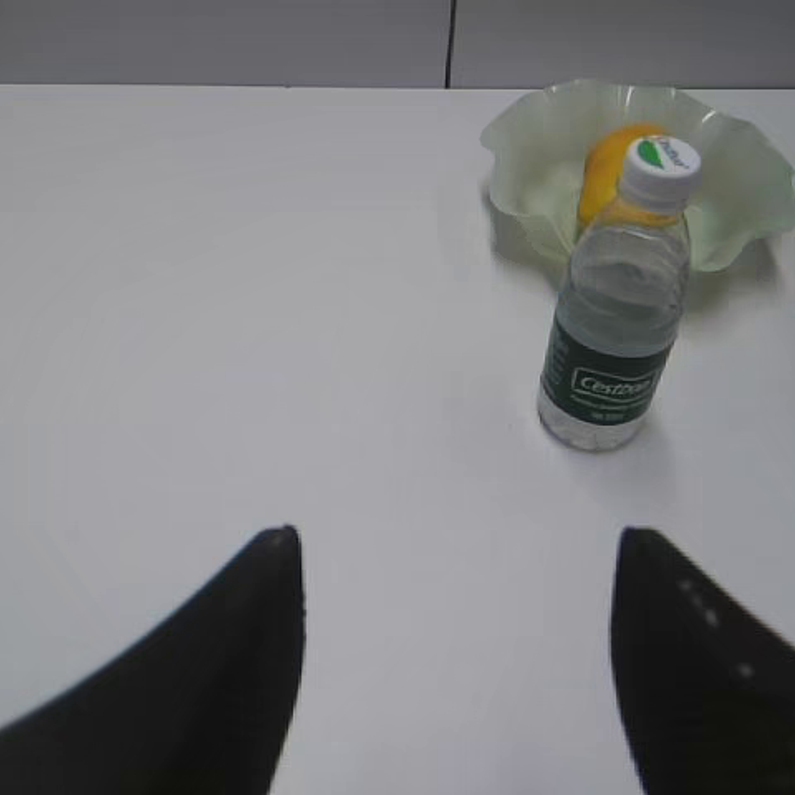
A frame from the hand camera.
Prompt: Check whether the bottle at pixel (620, 307) measures more than 0.09 m from side to side. (yes/no)
Response: no

